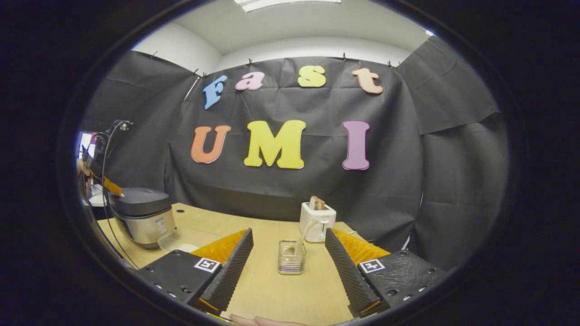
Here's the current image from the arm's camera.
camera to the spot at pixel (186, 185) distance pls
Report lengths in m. 0.891
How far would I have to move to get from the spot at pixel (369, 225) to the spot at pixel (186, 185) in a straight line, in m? 1.223
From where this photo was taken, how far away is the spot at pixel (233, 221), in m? 0.758
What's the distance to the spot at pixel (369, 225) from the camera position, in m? 0.724
